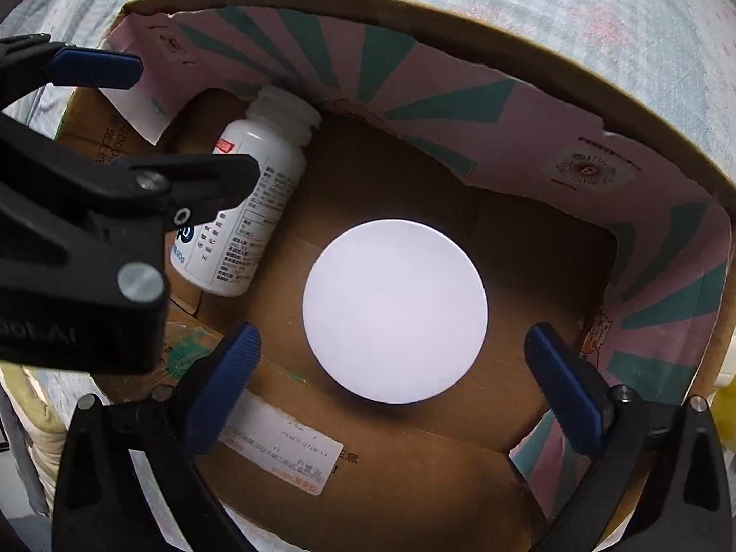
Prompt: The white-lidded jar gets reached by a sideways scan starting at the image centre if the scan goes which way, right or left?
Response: left

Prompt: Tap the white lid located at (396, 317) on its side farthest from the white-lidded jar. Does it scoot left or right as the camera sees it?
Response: left

